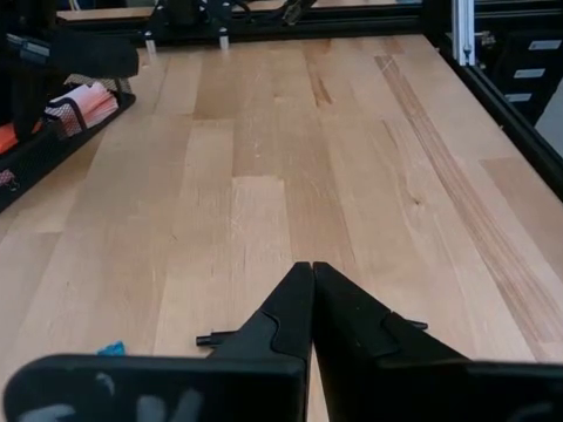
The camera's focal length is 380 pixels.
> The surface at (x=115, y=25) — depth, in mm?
Maybe 574 mm.
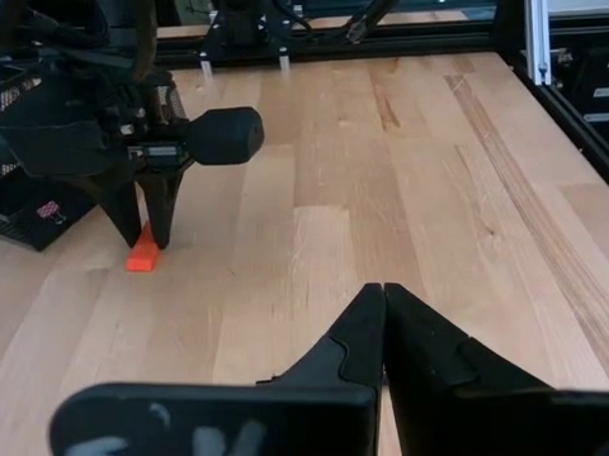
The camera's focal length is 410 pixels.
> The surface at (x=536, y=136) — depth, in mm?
Maybe 410 mm.
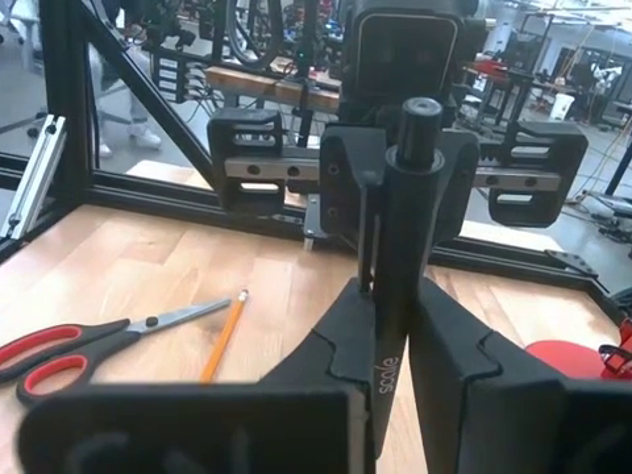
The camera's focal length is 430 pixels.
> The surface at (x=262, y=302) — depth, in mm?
Maybe 448 mm.
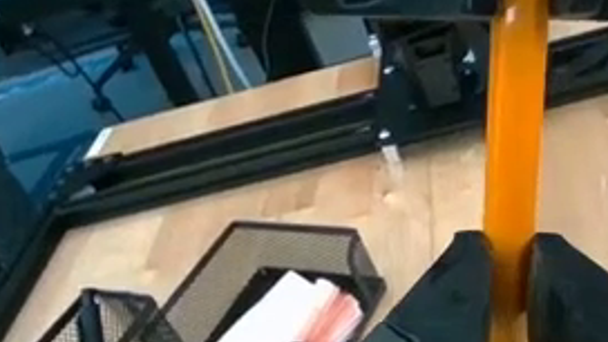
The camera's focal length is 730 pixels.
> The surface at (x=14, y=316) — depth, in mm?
Maybe 620 mm.
